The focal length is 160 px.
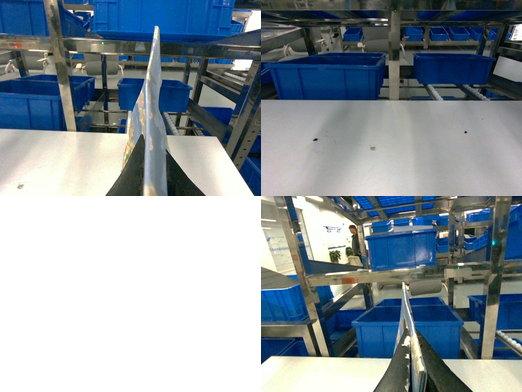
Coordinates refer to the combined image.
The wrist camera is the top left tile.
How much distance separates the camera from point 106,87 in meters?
1.331

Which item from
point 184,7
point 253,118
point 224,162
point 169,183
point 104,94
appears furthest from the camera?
point 104,94

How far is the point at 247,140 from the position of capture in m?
0.696

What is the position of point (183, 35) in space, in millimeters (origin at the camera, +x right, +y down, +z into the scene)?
(141, -189, 465)

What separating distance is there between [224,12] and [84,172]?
61.0 cm

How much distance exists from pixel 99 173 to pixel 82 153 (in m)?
0.104

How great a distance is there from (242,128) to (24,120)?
0.916m

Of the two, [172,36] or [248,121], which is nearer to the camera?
[172,36]

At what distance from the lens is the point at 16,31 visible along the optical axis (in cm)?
75.1

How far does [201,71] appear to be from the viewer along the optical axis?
4.039 ft

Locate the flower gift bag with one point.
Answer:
[149, 118]

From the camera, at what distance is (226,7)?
451 millimetres

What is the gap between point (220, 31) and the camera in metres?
0.465

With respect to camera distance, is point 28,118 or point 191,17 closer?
point 191,17

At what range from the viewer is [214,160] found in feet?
1.783

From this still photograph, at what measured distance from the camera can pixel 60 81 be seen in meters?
0.546

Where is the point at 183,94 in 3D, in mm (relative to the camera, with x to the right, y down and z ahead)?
(316, -43, 1049)

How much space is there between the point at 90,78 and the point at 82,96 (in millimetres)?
232
